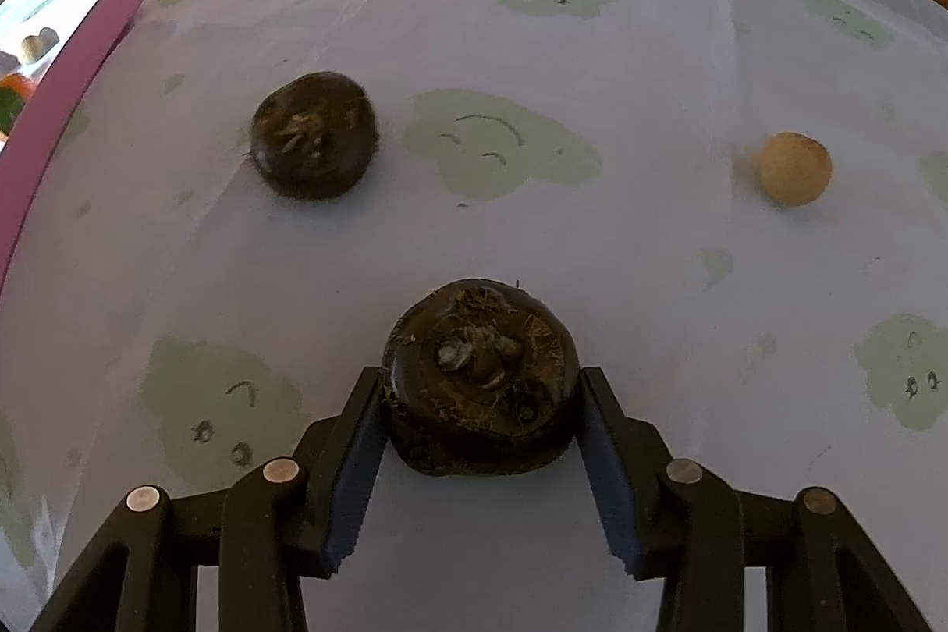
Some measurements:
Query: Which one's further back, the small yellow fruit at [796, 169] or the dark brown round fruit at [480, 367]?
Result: The small yellow fruit
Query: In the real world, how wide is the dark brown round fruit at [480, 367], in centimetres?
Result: Around 4.5 cm
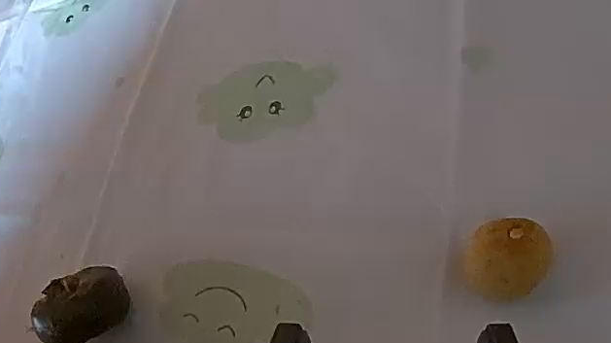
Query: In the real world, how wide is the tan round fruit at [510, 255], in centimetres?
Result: Around 2.8 cm
